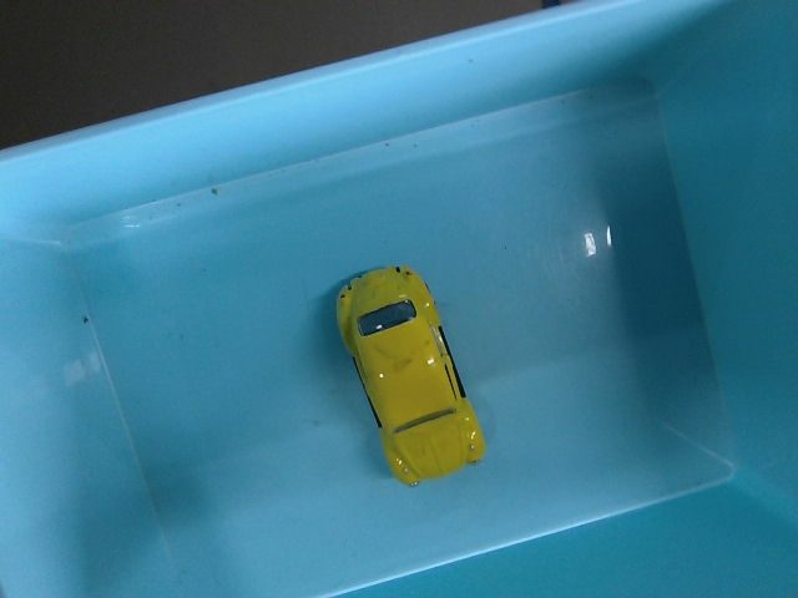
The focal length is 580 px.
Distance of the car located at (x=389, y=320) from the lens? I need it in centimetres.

From the viewpoint of this photo, the car located at (x=389, y=320) is 26.7 cm away.

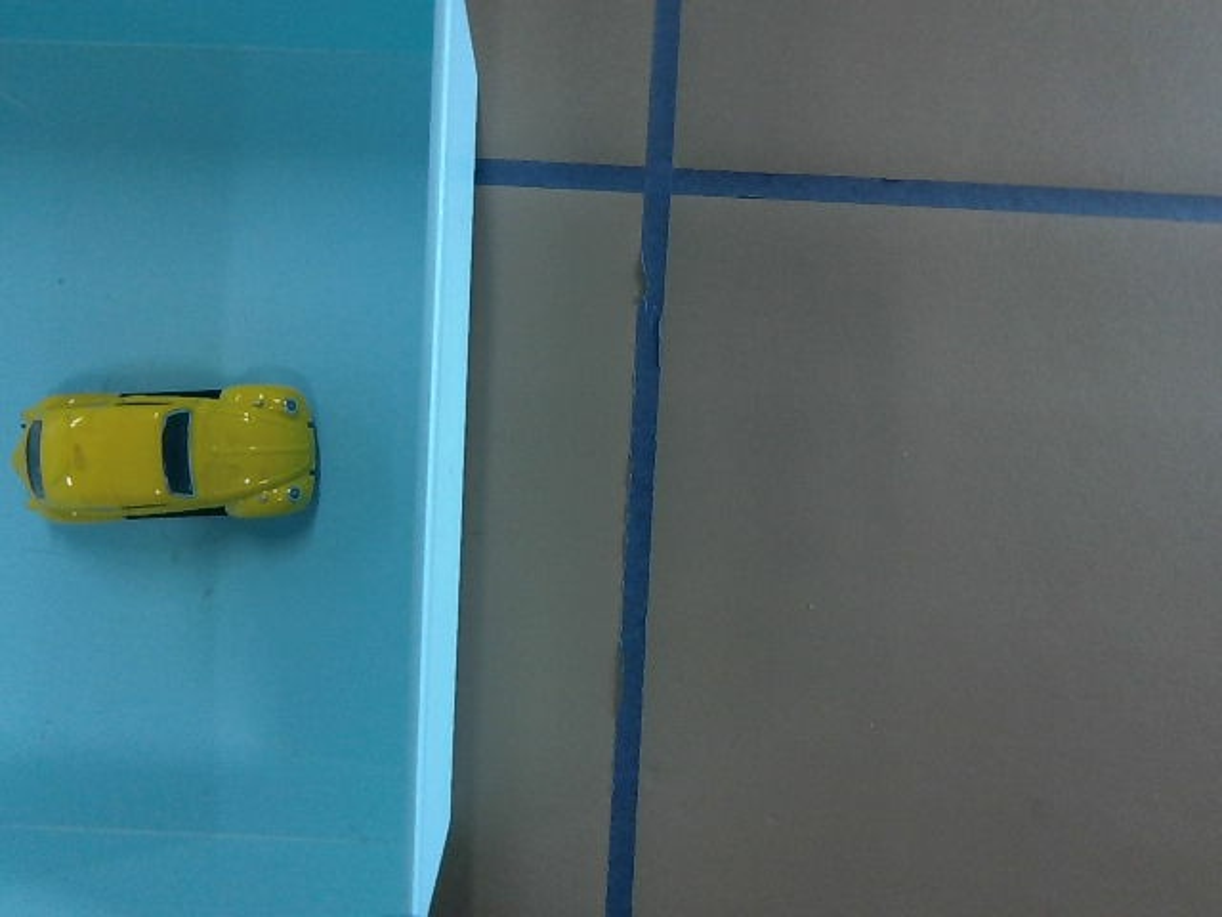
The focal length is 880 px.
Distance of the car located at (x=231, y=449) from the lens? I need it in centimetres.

From the viewpoint of this photo, the car located at (x=231, y=449) is 31.6 cm away.

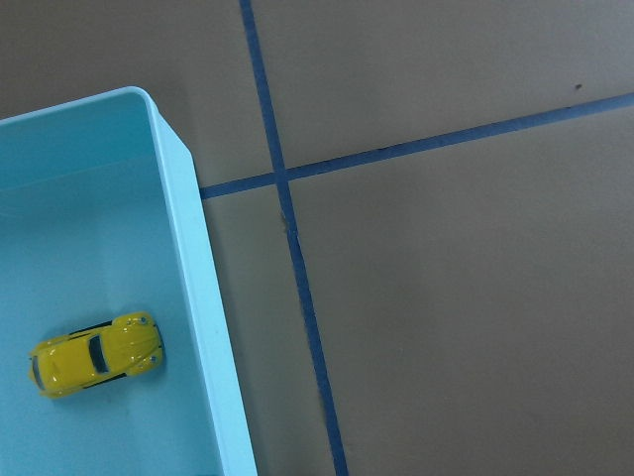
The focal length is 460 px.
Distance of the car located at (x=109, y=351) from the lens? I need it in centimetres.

From the viewpoint of this photo, the car located at (x=109, y=351) is 35.7 cm away.

